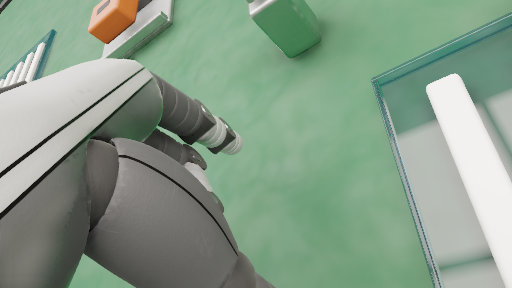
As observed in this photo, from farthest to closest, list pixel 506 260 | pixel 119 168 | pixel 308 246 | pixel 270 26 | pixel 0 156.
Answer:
pixel 270 26, pixel 308 246, pixel 506 260, pixel 119 168, pixel 0 156

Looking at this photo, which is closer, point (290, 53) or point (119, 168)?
point (119, 168)

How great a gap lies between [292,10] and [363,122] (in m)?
0.084

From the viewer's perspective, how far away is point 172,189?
8.6cm

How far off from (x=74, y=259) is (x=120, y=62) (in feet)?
0.222

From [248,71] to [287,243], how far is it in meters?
0.145

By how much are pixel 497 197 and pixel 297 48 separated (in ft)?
0.521

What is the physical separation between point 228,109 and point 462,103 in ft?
0.550

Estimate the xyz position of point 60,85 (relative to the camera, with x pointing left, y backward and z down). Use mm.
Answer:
(47, -89, -14)

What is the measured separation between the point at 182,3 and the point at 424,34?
0.295 metres

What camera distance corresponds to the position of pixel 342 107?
0.225 metres

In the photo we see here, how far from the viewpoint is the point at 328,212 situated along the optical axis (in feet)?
0.659

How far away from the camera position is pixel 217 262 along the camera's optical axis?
93 mm

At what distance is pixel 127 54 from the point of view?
0.446 m

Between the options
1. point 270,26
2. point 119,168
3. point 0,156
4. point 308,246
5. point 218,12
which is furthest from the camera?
point 218,12

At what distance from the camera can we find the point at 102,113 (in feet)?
0.300

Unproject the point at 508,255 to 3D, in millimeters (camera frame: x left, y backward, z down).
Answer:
(-91, -136, 40)

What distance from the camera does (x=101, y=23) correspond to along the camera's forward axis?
0.422 meters

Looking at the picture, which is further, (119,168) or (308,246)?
(308,246)

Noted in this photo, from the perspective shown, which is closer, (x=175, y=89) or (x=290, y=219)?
(x=175, y=89)

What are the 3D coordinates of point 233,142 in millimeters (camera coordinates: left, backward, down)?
(12, -203, -1)

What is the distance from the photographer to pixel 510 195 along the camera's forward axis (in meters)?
0.143

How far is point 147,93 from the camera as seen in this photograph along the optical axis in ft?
0.381
